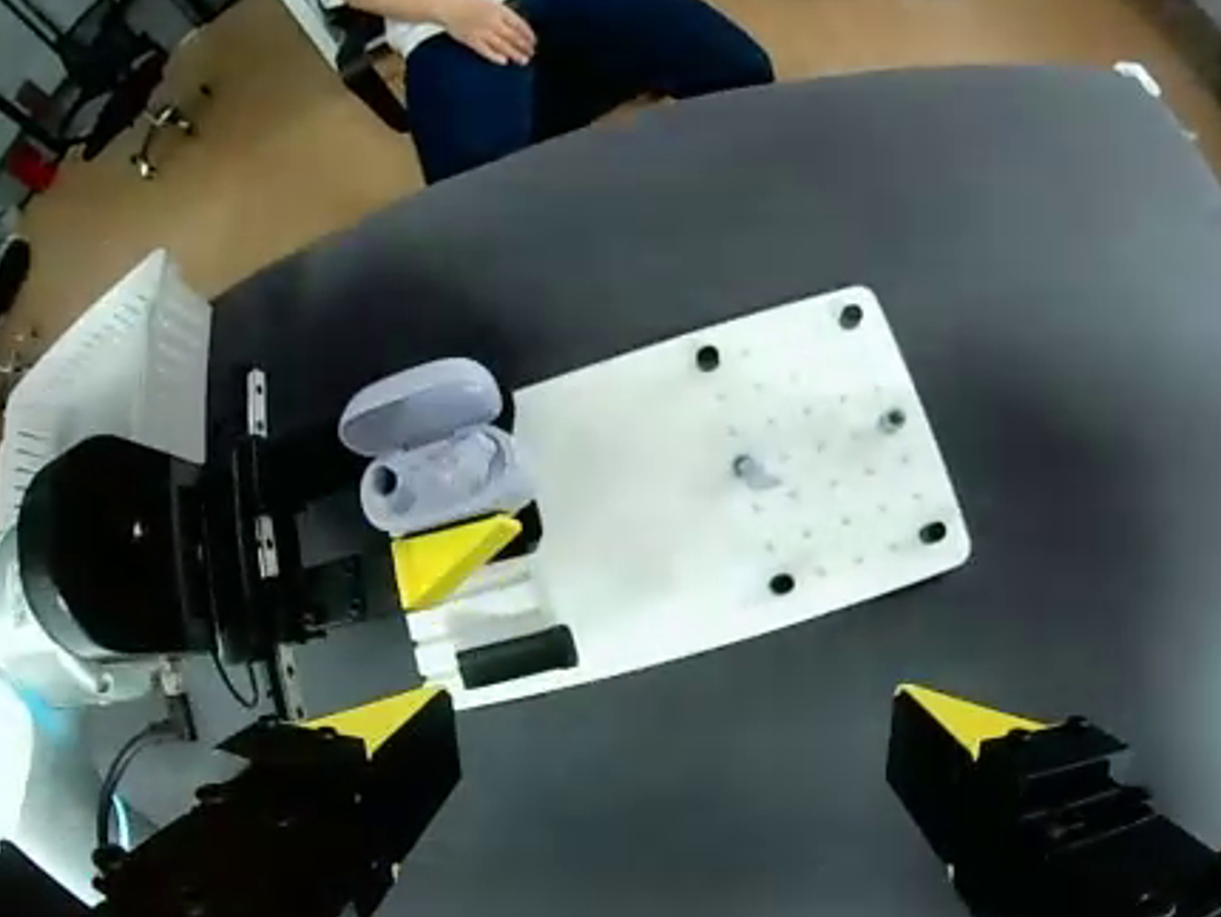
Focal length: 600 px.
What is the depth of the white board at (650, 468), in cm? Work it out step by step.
True size ≈ 15.8 cm
Opposite edges: (614, 359), (710, 647)
Apparent size = √((710 − 614)² + (647 − 359)²) = 304 px
Distance = focal length × true size ÷ apparent size = 600 × 15.8 ÷ 304 = 31.2 cm
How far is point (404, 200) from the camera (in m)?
0.366
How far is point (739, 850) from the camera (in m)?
0.272
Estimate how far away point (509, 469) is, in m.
0.157
